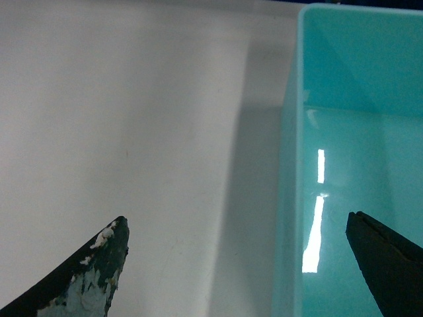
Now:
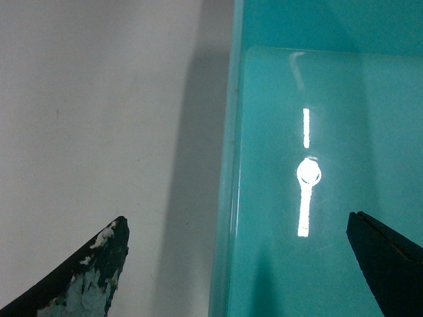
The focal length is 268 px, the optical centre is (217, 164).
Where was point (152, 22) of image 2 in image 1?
[204, 79]
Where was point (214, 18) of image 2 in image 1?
[256, 78]
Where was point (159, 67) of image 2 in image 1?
[210, 118]
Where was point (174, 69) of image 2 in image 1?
[223, 121]
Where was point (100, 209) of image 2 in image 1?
[162, 237]
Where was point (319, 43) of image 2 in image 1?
[346, 105]
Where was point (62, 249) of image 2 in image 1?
[131, 270]
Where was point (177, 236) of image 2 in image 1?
[227, 265]
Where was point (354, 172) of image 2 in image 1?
[377, 217]
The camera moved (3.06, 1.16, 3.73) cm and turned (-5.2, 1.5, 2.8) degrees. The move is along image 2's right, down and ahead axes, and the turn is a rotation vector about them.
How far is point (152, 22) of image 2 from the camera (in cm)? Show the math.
Match in image 1: (204, 79)
Lens distortion: small
With the camera's turn undone = (204, 79) rotated by (5.2, -1.5, -2.8) degrees = (191, 52)
Parallax in x = 191 - 152 = 39 px
Pixels from centre = 191 - 217 = -26 px
Depth = (focal length * move right - pixels from centre * move ahead) / parallax = (268 * 3.06 - (-26) * 3.73) / 39 = (820.08 - (-96.98)) / 39 = 917.06 / 39 = 23.5 cm
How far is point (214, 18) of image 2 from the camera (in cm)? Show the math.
Match in image 1: (256, 78)
Lens distortion: small
With the camera's turn undone = (256, 78) rotated by (5.2, -1.5, -2.8) degrees = (245, 49)
Parallax in x = 245 - 214 = 31 px
Pixels from centre = 245 - 217 = 28 px
Depth = (focal length * move right - pixels from centre * move ahead) / parallax = (268 * 3.06 - 28 * 3.73) / 31 = (820.08 - 104.44) / 31 = 715.64 / 31 = 23.1 cm
